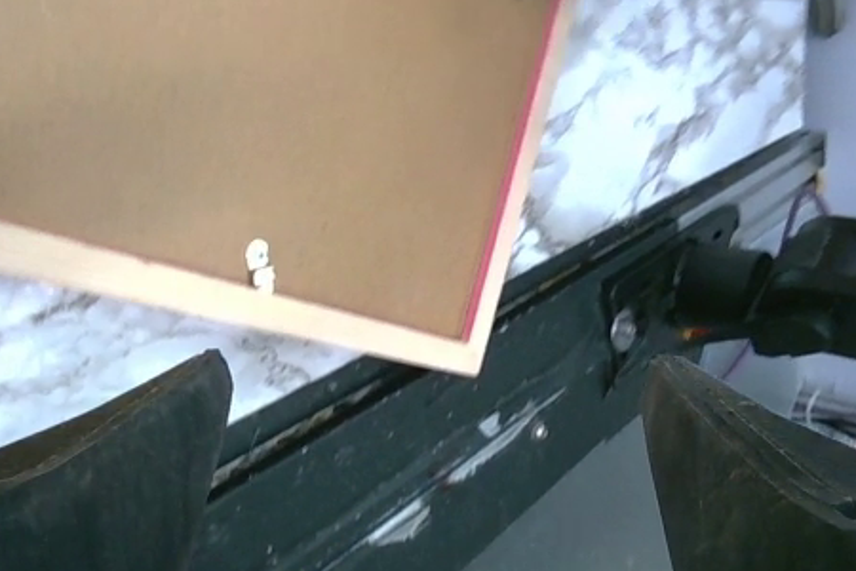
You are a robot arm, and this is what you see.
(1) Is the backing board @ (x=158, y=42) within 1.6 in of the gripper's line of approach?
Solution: nope
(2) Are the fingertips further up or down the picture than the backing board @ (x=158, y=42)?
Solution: down
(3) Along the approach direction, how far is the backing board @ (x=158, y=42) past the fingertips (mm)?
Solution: about 140 mm
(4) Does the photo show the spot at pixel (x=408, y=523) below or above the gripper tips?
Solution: below
